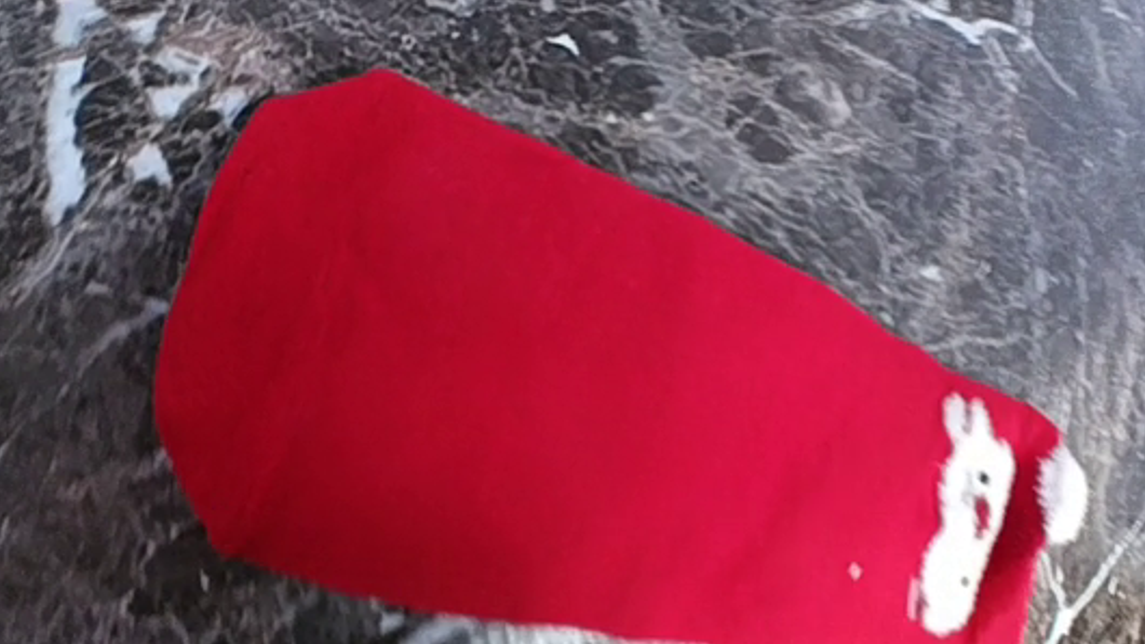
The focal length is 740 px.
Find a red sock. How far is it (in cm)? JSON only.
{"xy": [474, 379], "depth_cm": 11.9}
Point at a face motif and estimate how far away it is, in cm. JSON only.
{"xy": [977, 472], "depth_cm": 17.7}
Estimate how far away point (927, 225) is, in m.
0.174
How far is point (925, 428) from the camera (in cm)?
16.6
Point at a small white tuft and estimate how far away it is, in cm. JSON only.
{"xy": [1063, 491], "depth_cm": 18.2}
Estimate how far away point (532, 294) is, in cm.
12.2
